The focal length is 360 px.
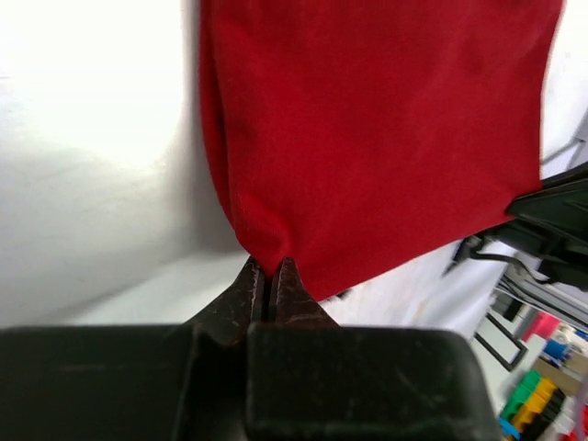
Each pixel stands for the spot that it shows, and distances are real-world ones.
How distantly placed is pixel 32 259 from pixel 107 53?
0.228 feet

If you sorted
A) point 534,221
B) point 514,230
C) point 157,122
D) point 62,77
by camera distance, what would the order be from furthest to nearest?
point 514,230
point 534,221
point 157,122
point 62,77

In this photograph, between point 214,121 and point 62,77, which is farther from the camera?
point 214,121

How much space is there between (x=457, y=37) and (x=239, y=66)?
0.14 meters

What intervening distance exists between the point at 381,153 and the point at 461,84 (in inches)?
3.25

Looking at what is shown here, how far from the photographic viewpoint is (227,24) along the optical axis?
0.12 meters

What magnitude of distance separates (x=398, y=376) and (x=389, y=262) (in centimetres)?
18.8

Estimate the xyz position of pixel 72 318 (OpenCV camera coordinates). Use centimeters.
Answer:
(-8.2, 3.6, 13.6)

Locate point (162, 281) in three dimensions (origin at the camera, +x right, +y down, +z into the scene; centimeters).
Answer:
(-5.4, 2.5, 15.7)

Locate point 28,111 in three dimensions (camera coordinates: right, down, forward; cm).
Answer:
(-7.0, -3.1, 9.7)

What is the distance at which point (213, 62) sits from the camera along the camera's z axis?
12.3 centimetres

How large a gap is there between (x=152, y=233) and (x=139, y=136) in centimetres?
4.0

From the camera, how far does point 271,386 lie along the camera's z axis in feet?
0.10

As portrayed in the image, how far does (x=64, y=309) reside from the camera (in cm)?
13.2

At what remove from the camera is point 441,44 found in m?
0.19

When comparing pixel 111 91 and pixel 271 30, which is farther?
pixel 271 30

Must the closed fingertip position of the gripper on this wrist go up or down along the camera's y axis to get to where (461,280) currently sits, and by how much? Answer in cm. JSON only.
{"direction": "down", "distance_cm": 7.1}

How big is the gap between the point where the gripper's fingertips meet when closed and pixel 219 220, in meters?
0.03

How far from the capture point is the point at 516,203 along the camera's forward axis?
258 millimetres

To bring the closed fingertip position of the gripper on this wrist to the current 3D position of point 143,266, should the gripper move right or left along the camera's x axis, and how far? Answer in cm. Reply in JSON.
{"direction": "left", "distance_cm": 5.3}

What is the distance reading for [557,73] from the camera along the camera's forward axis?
1.256ft

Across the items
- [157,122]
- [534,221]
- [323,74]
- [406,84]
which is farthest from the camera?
[534,221]

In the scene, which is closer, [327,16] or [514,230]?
[327,16]

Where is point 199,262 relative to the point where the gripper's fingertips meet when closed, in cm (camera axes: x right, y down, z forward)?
(-3.5, 0.1, 1.7)

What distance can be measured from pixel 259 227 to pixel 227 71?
0.06 meters

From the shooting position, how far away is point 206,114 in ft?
0.43

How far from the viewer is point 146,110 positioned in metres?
0.12
